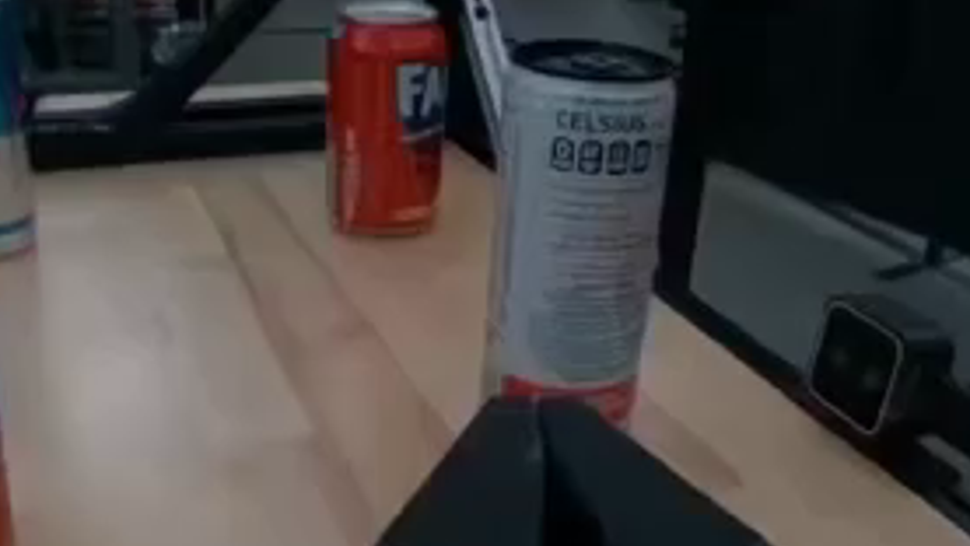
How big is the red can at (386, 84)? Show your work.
Physical size ~ 12.6 cm
Edge pixels: (386, 1), (386, 232)
Size in the image = 232 - 1 = 231 px
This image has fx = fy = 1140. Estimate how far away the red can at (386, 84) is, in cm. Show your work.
Depth = focal length * physical size / size in the image = 1140 * 12.6 / 231 = 62.2 cm
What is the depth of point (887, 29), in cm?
78.7
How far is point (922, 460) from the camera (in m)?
0.43
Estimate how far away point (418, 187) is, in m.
0.64
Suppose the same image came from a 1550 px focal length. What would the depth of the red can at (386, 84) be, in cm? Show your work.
Depth = focal length * physical size / size in the image = 1550 * 12.6 / 231 = 84.5 cm
